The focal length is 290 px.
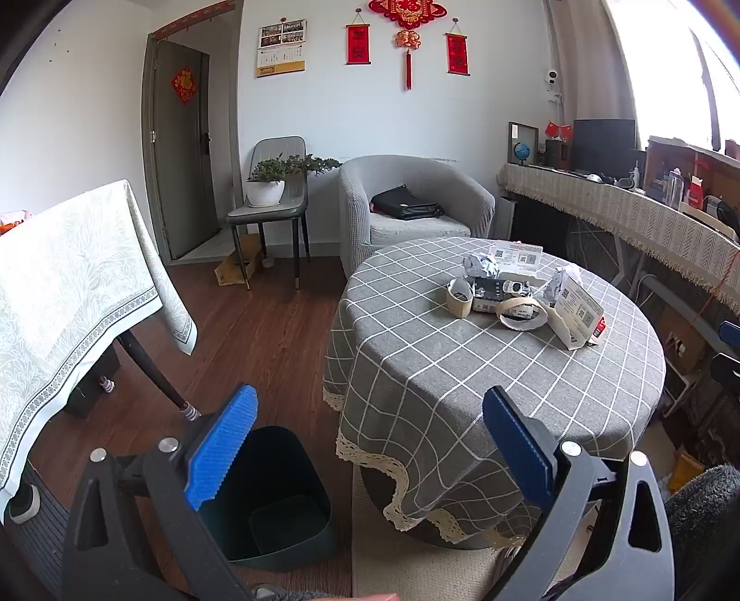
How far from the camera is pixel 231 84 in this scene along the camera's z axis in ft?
4.170

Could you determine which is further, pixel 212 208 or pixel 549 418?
pixel 212 208

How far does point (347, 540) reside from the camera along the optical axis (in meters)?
0.472

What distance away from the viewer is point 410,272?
1.354 ft

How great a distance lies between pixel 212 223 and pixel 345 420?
288.6 centimetres

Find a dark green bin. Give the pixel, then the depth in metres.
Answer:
(278,504), 0.533 metres

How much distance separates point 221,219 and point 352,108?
1.895 metres

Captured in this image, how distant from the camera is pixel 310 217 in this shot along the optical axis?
1.741 m

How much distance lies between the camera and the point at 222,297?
4.708 feet

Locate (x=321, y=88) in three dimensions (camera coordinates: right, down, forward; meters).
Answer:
(-0.281, -1.325, 1.346)

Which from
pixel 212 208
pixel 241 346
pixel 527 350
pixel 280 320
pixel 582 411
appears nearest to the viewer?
pixel 582 411

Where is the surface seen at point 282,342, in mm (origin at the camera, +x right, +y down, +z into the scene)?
(-339, 145, 1095)

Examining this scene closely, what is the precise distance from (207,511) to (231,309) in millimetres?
1114

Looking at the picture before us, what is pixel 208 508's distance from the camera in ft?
1.166

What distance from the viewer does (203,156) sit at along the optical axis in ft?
7.081

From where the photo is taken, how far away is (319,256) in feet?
6.162

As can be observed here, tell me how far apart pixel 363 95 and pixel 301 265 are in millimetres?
1158

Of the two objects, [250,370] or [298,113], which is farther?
[298,113]
